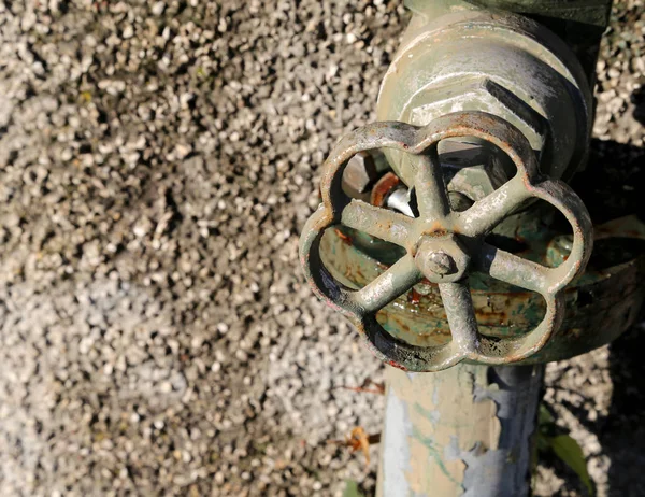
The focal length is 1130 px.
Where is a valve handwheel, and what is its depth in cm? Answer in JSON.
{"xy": [444, 241], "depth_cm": 30.9}
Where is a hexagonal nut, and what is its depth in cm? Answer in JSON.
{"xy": [479, 101], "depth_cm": 32.9}
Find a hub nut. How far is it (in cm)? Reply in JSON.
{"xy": [442, 258], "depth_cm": 30.7}
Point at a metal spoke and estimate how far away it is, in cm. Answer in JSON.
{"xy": [513, 269], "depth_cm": 31.4}
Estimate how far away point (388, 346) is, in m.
0.335
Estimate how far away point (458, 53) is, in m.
0.346
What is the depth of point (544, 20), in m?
0.370
